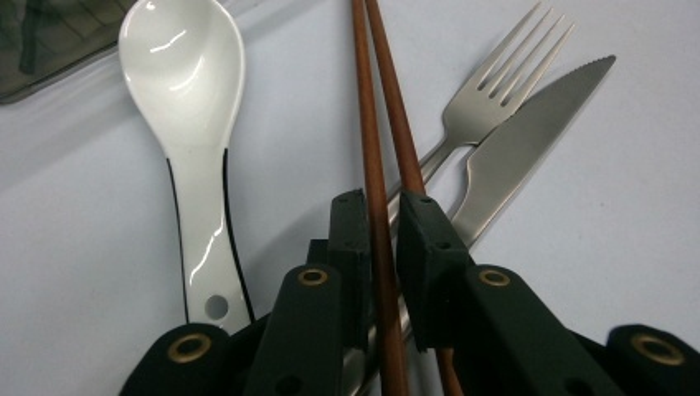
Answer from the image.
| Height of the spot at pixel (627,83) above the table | 0 cm |
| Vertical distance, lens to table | 11 cm |
